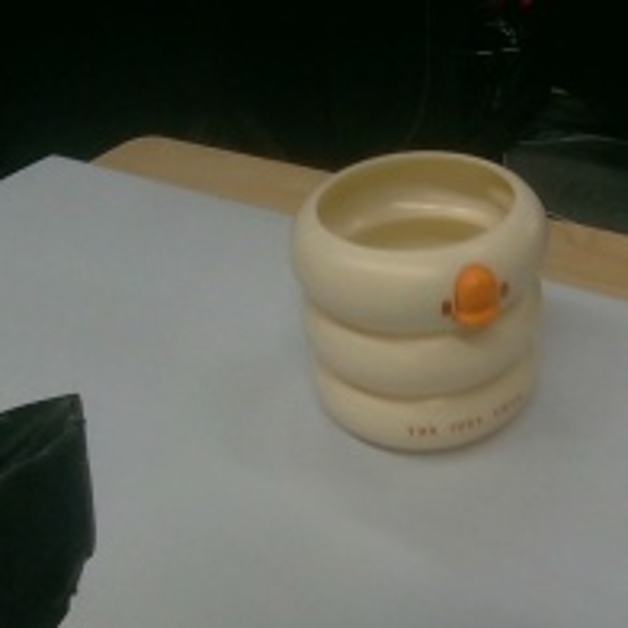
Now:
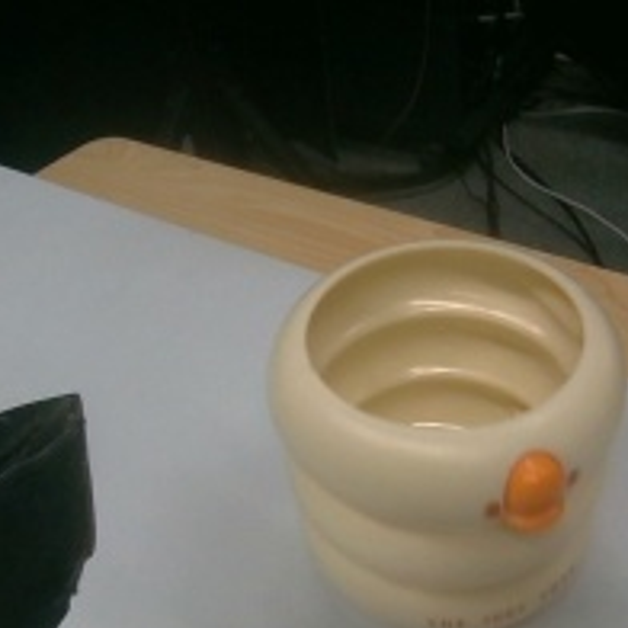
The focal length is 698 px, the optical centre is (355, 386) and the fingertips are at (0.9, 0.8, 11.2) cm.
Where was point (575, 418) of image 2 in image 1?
[503, 248]
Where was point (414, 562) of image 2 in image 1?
[394, 368]
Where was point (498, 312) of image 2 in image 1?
[458, 208]
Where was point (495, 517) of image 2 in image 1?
[448, 315]
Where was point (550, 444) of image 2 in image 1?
[485, 261]
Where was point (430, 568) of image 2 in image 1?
[406, 374]
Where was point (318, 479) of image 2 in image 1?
[325, 307]
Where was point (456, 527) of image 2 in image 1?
[421, 325]
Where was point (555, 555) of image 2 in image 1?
[505, 373]
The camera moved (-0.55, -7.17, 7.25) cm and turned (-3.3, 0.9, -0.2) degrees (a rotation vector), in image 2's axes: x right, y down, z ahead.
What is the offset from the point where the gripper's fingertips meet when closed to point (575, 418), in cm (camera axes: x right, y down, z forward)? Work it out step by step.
Match in image 1: (503, 248)
Lens distortion: small
Corrected for the turn = (503, 248) rotated by (3.3, -0.9, 0.2) degrees = (494, 207)
Disparity in y = 207 - 418 = -211 px
Pixels from centre = 207 - 386 = -179 px
Depth = (focal length × move down - pixels from centre × move ahead) / disparity = (698 × (-7.17) - (-179) × 7.25) / (-211) = (-5004.66 - (-1297.75)) / (-211) = -3706.91 / (-211) = 17.6 cm
Right of the camera = (x - centre x) × depth / focal length = (575 - 355) × 17.6 / 698 = 5.5 cm
Down from the camera = (y - centre y) × depth / focal length = (418 - 386) × 17.6 / 698 = 0.8 cm
From the fingertips = (right, down, depth) - fingertips = (5.5, 0.8, 17.6) - (0.9, 0.8, 11.2) = (4.6, 0.0, 6.4) cm
Would closing now pinch that exact spot? no
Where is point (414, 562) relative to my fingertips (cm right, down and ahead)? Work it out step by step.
Match in image 1: (394, 368)
Lens distortion: small
Corrected for the turn = (394, 368) rotated by (3.3, -0.9, 0.2) degrees = (383, 328)
Disparity in y = 328 - 562 = -234 px
Pixels from centre = 328 - 386 = -58 px
Depth = (focal length × move down - pixels from centre × move ahead) / disparity = (698 × (-7.17) - (-58) × 7.25) / (-234) = (-5004.66 - (-420.5)) / (-234) = -4584.16 / (-234) = 19.6 cm
Right of the camera = (x - centre x) × depth / focal length = (414 - 355) × 19.6 / 698 = 1.7 cm
Down from the camera = (y - centre y) × depth / focal length = (562 - 386) × 19.6 / 698 = 4.9 cm
From the fingertips = (right, down, depth) - fingertips = (1.7, 4.9, 19.6) - (0.9, 0.8, 11.2) = (0.8, 4.1, 8.4) cm
Would closing now pinch that exact spot? no
